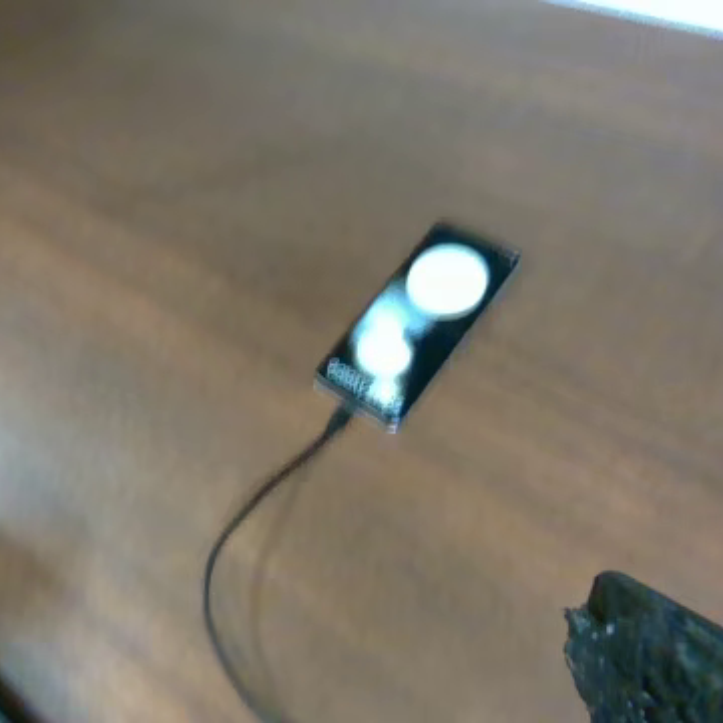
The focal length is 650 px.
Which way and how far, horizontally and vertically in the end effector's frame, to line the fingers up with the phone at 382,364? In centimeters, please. right by 7.2 cm, down by 11.9 cm
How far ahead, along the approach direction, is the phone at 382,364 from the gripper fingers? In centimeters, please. 33.8 cm
